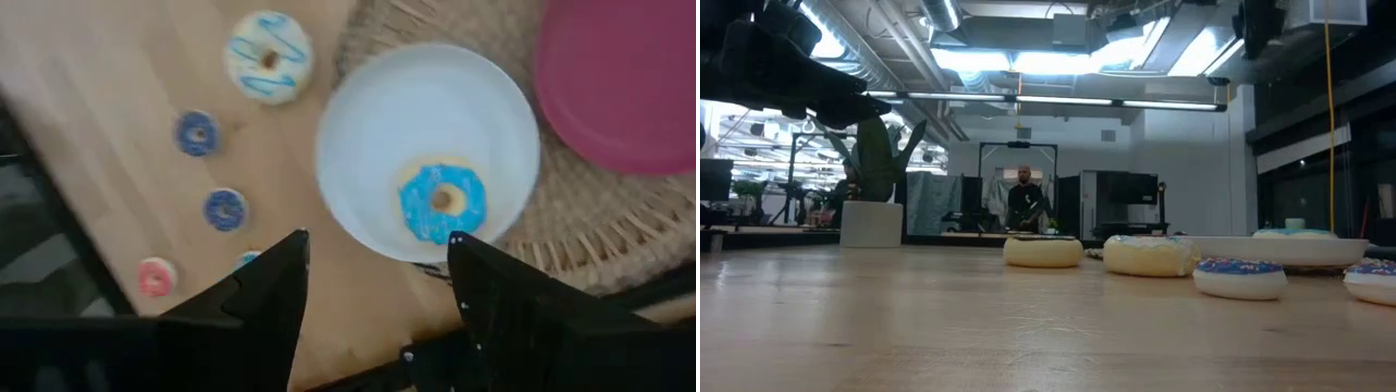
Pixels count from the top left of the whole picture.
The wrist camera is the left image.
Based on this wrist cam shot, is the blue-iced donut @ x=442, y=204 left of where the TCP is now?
No

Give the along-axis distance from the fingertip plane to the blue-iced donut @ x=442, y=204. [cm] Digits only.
19.8

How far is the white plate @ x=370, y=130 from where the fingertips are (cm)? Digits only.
23.8

